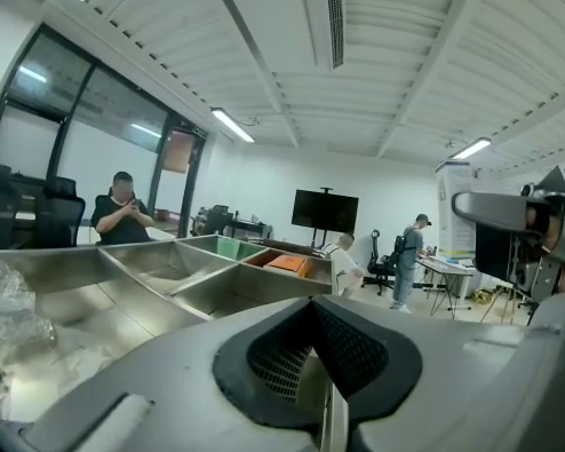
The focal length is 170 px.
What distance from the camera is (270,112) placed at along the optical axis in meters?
2.464

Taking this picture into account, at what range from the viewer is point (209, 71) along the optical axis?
1.678 meters

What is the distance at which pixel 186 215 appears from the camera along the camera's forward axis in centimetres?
336.9

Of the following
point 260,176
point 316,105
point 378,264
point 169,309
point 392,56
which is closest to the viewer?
point 169,309

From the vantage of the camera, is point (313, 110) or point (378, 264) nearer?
point (313, 110)

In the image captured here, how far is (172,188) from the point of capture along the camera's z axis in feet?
9.747

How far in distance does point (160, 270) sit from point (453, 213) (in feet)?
1.889

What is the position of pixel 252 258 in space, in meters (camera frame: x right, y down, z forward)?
(-0.080, 0.085, 0.460)

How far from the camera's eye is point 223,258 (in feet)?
1.338

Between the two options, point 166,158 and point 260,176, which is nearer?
point 166,158

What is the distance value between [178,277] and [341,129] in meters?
3.198

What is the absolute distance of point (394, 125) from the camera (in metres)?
1.990

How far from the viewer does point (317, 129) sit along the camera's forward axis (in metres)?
2.853

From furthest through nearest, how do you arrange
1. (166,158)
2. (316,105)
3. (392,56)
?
(166,158)
(316,105)
(392,56)

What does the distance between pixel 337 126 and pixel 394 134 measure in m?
0.968

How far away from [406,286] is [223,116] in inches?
143.05

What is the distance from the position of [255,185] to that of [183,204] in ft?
5.088

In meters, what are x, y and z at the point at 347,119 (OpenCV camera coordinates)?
(1.011, -1.686, 2.293)

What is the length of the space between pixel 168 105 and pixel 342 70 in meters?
2.765

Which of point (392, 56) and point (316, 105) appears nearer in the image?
point (392, 56)

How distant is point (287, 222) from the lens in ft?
11.598

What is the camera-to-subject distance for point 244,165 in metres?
3.718

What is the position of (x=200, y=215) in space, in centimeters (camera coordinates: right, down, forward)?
(-145.9, -15.9, 296.8)
